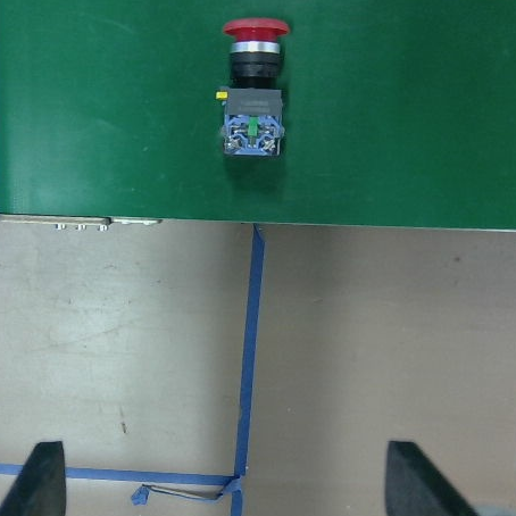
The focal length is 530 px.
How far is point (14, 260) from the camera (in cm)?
42.6
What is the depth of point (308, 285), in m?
0.43
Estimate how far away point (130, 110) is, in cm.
33.7
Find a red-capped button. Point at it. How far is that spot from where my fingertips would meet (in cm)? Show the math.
Where the fingertips would meet: at (230, 451), depth ~ 16.0 cm
Red-capped button: at (246, 27), depth ~ 31.7 cm
Ahead = object depth - fingertip depth = 31.7 - 16.0 = 15.7 cm
Right of the fingertips ~ 2.2 cm
Down from the fingertips ~ -19.9 cm
Distance = sqrt(ahead**2 + right**2 + down**2) = sqrt(15.7**2 + 2.2**2 + (-19.9)**2) = 25.4 cm
